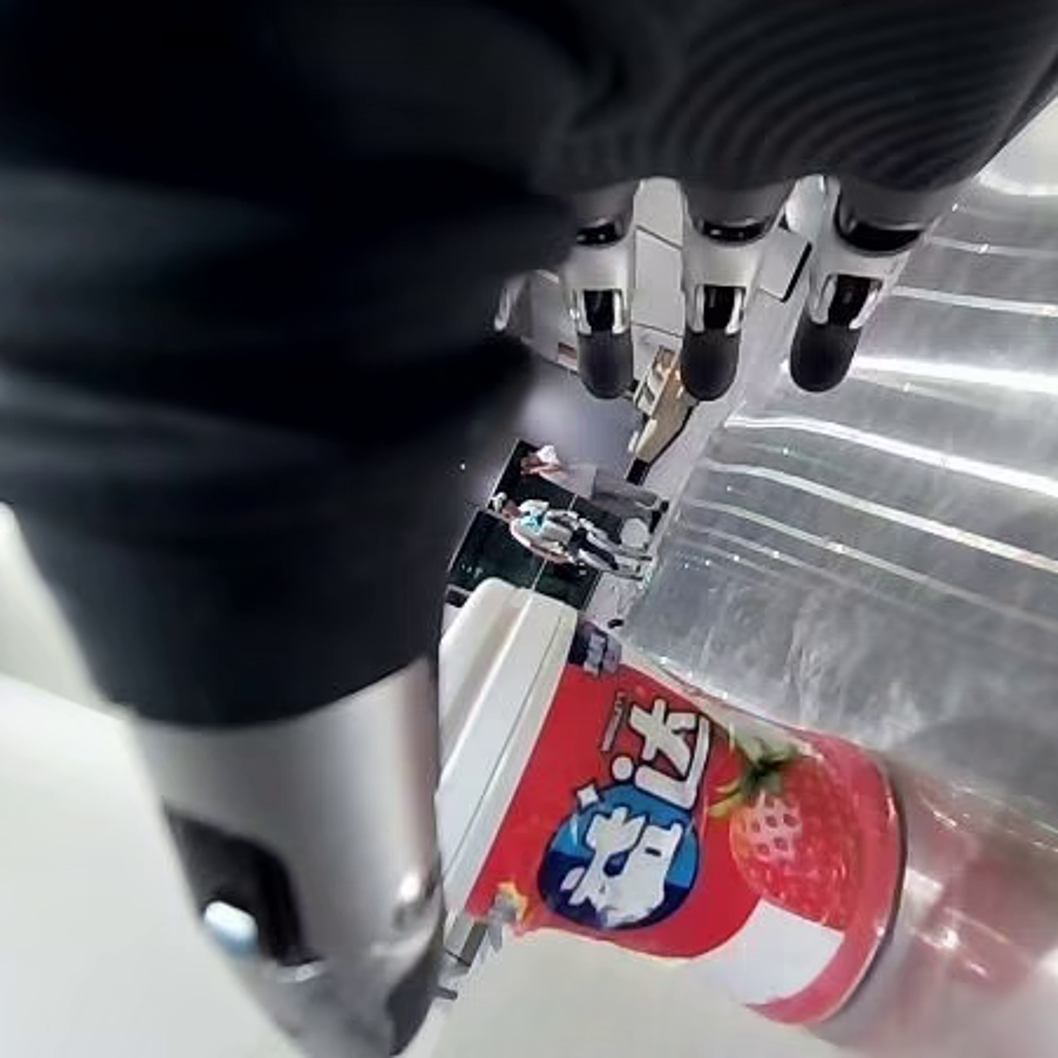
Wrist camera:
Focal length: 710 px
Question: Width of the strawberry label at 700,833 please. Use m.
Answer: About 0.055 m.

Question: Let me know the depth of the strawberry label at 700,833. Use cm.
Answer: Around 15.1 cm.

